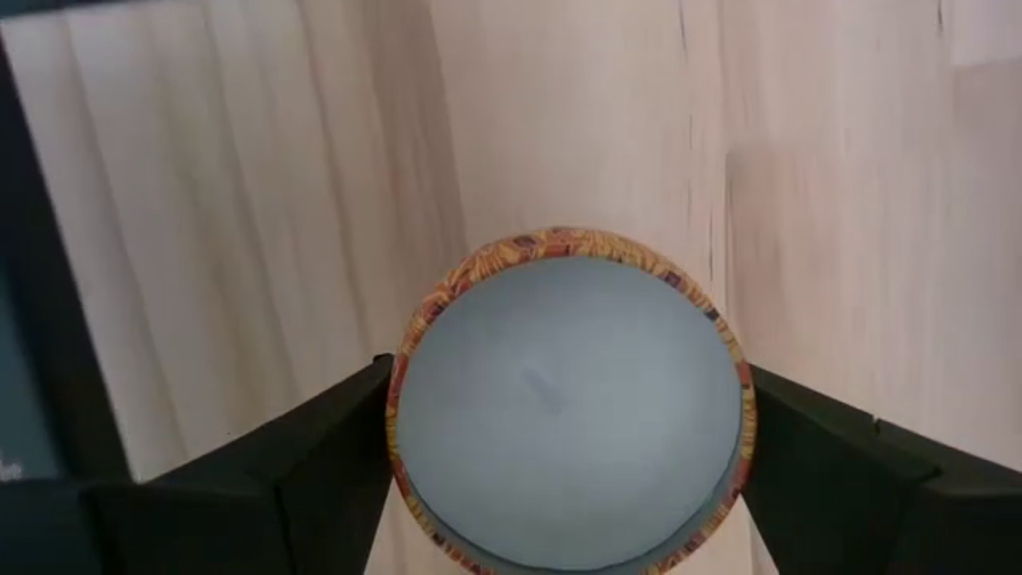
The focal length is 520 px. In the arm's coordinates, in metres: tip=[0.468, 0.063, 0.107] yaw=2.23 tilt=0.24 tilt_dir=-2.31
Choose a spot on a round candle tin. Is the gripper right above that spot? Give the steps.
Round candle tin: pixel (569, 398)
Where the gripper would land: (563, 382)
Offset right in the image ≈ 0.000 m
Offset up in the image ≈ 0.003 m
Image right, in the arm's axes = (cos(yaw), sin(yaw)) = (cos(2.23), sin(2.23)) = (-0.612, 0.790)
Image up, in the arm's axes = (-sin(yaw), cos(yaw)) = (-0.790, -0.612)
Move = offset right · image right + offset up · image up = 0.000 · (-0.612, 0.790) + 0.003 · (-0.790, -0.612) = (-0.002, -0.002) m
New position = tip + move = (0.468, 0.063) + (-0.002, -0.002) = (0.466, 0.061) m
Distance to move = √((-0.002)² + (-0.002)²) = 0.003 m
Lined up (within 0.02 m)? 0.003 < 0.02, so yes
